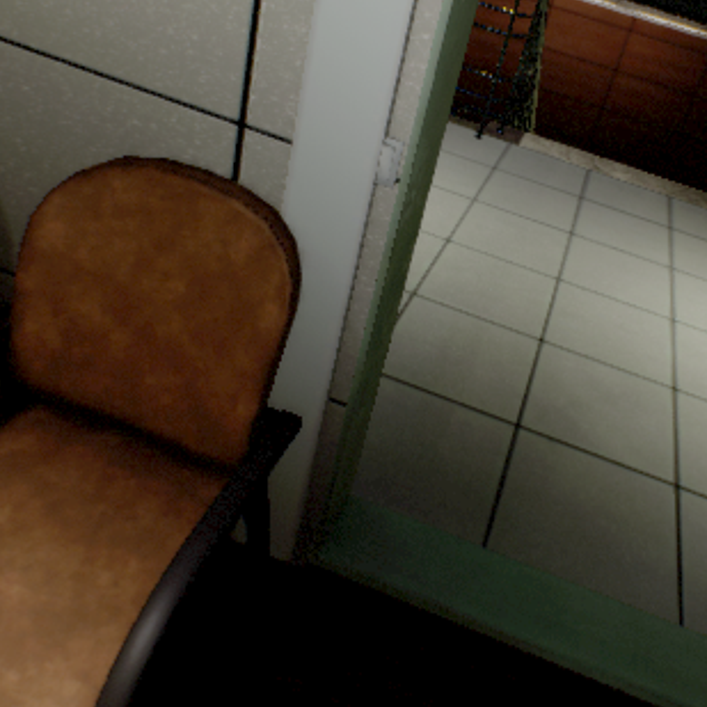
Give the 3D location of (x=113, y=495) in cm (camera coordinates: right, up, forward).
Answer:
(-36, -21, 125)

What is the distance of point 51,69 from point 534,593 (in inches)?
58.2

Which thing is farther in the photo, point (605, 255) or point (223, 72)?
point (605, 255)

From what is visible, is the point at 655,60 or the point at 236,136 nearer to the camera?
the point at 236,136

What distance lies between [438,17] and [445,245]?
206 cm

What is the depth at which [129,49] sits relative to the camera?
1.23m

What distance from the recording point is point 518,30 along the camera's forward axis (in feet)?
27.6

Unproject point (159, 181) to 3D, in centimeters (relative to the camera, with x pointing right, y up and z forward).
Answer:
(-29, 27, 116)

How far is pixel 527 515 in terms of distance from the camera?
1961 millimetres

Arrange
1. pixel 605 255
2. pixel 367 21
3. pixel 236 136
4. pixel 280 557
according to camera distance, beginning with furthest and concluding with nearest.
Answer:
pixel 605 255 → pixel 280 557 → pixel 236 136 → pixel 367 21

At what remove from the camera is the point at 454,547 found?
1.81 meters

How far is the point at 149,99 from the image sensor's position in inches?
50.1

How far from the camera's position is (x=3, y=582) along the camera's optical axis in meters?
1.11

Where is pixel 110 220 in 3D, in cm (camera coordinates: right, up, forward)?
(-37, 21, 119)

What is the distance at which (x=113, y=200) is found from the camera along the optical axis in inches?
46.3

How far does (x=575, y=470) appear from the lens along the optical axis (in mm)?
2121

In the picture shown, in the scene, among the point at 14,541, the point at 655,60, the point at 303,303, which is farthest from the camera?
the point at 655,60

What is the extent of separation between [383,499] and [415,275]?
3.67 feet

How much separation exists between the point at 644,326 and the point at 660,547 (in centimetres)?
113

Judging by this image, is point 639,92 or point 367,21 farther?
point 639,92

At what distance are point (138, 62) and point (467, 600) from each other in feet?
4.25

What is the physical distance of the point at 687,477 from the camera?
7.12ft

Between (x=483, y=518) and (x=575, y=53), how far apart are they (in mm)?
7920
